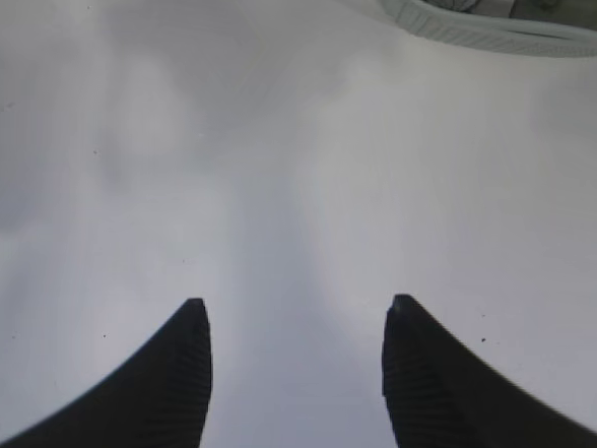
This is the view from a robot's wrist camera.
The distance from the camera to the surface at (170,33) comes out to 29.5 centimeters.
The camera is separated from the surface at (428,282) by 30.6 centimeters.
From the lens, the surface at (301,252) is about 30.8 centimeters away.
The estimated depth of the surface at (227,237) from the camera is 30.9 centimeters.
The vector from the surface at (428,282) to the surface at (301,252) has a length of 8.0 centimeters.
